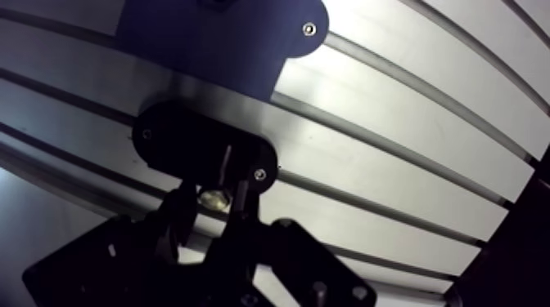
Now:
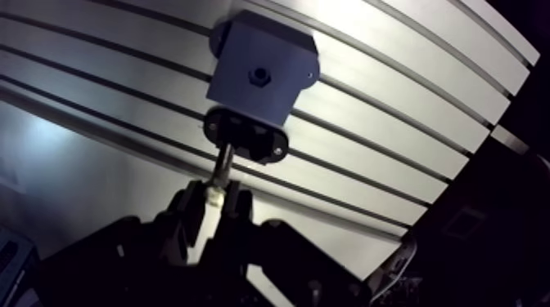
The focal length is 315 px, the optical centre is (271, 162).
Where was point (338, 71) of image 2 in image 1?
[357, 29]
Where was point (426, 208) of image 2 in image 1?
[478, 248]
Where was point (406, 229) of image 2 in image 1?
[450, 282]
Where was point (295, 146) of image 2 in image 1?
[286, 165]
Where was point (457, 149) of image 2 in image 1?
[518, 156]
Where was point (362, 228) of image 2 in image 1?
[391, 288]
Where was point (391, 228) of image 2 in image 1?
[429, 283]
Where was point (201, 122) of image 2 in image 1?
[129, 129]
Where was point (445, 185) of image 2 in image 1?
[503, 212]
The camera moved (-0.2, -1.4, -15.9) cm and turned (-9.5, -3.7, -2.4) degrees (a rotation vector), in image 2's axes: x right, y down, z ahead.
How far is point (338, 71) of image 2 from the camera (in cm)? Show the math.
Match in image 1: (357, 29)
Lens distortion: too large to triangulate
Depth ≈ 31.7 cm
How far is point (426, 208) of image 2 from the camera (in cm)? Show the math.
Match in image 1: (478, 248)
Lens distortion: too large to triangulate
Depth ≈ 42.5 cm
